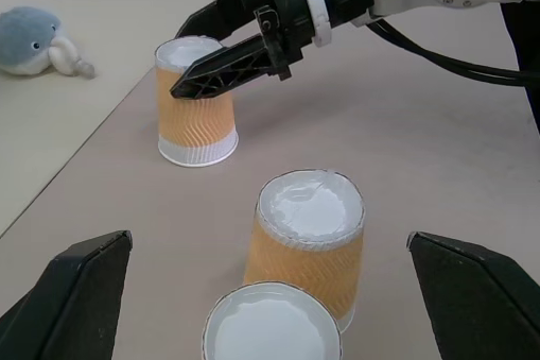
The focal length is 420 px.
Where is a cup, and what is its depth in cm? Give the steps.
Position in the image: (197, 132)
Endpoints: (159, 102), (232, 100)
Apparent size = √((232 - 159)² + (102 - 100)²) = 73 px
True size ≈ 5.9 cm
Distance = focal length · true size / apparent size = 420 · 5.9 / 73 = 33.9 cm
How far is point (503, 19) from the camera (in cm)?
54.7
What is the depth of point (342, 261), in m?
0.198
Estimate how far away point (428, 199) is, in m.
0.321
